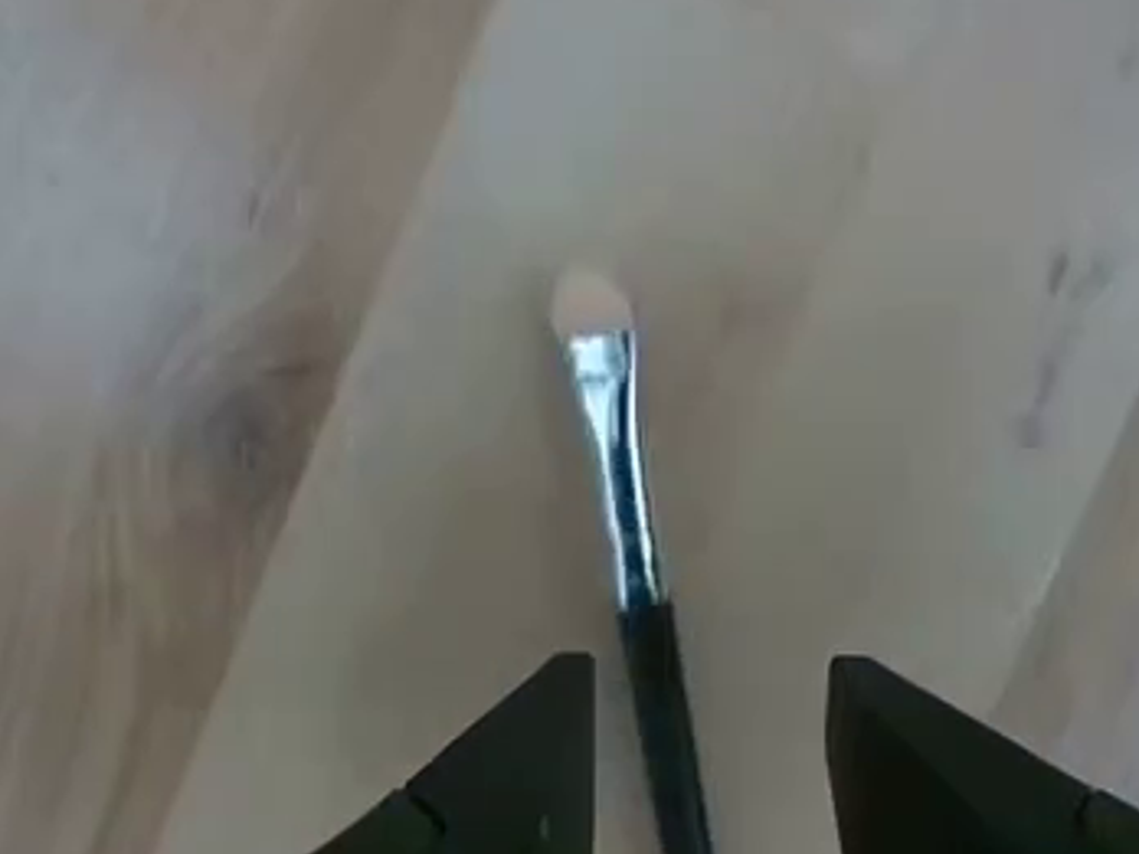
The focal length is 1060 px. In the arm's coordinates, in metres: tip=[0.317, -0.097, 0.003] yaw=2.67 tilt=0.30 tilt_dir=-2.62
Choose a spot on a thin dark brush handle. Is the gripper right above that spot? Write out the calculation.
Thin dark brush handle: at (649, 623)
Going straight down, the gripper lands at: (689, 675)
Gap right in the picture ≈ -0.005 m
Gap up in the picture ≈ 0.007 m
Picture right, in the arm's axes = (cos(yaw), sin(yaw)) = (cos(2.67), sin(2.67)) = (-0.891, 0.454)
Picture up, in the arm's axes = (-sin(yaw), cos(yaw)) = (-0.454, -0.891)
Move = gap right × picture right + gap up × picture up = -0.005 × (-0.891, 0.454) + 0.007 × (-0.454, -0.891) = (0.001, -0.009) m
New position = tip + move = (0.317, -0.097) + (0.001, -0.009) = (0.318, -0.106) m
Length of the move = √(0.001² + (-0.009)²) = 0.009 m
Lined up (within 0.02 m)? 0.009 < 0.02, so yes
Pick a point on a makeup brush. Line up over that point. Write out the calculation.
Makeup brush: at (590, 312)
Going straight down, the gripper lands at: (689, 675)
Gap right in the picture ≈ -0.011 m
Gap up in the picture ≈ 0.042 m
Picture right, in the arm's axes = (cos(yaw), sin(yaw)) = (cos(2.67), sin(2.67)) = (-0.891, 0.454)
Picture up, in the arm's axes = (-sin(yaw), cos(yaw)) = (-0.454, -0.891)
Move = gap right × picture right + gap up × picture up = -0.011 × (-0.891, 0.454) + 0.042 × (-0.454, -0.891) = (-0.009, -0.042) m
New position = tip + move = (0.317, -0.097) + (-0.009, -0.042) = (0.308, -0.139) m
Length of the move = √((-0.009)² + (-0.042)²) = 0.043 m
Lined up before moving (within 0.02 m)? 0.043 ≥ 0.02, so no
